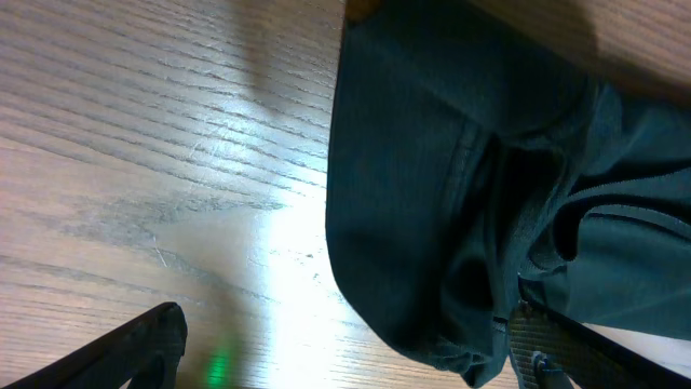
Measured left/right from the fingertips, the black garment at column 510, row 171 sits 0.079 m to the right.
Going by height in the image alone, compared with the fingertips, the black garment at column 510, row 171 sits higher.
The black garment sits 0.170 m from the camera.
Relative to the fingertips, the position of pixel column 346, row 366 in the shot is lower.
